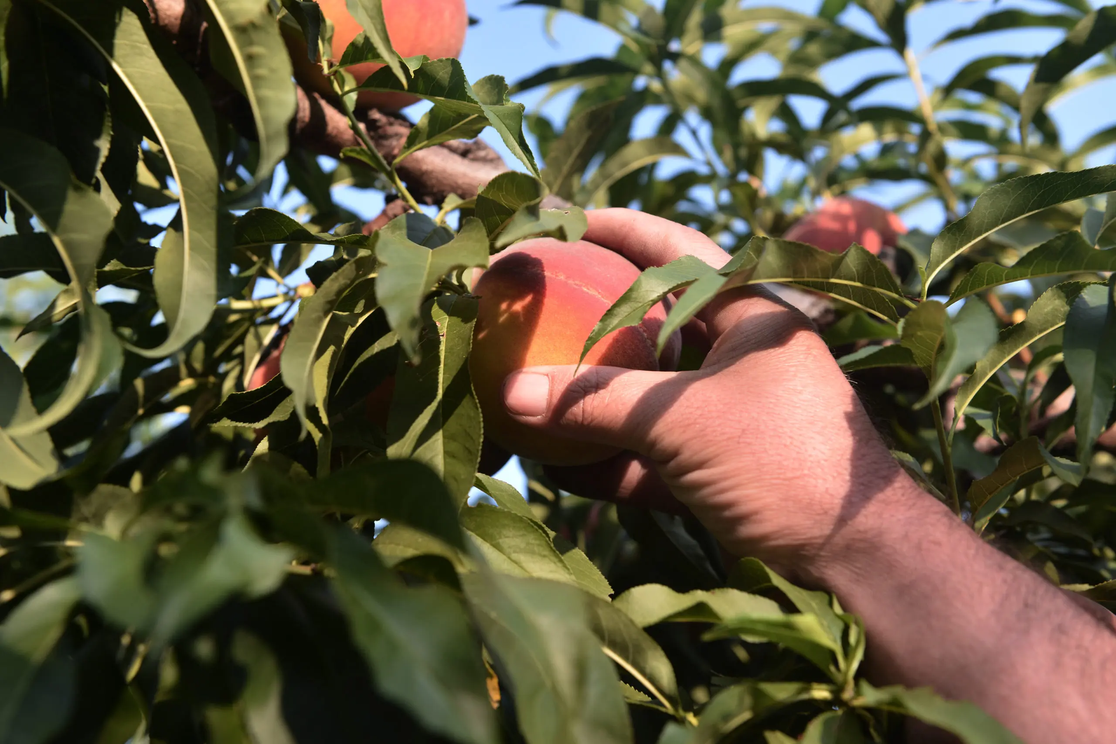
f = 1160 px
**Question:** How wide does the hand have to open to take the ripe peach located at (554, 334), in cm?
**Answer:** 7.5cm.

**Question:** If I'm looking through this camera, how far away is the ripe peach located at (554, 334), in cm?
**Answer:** 38.5cm.

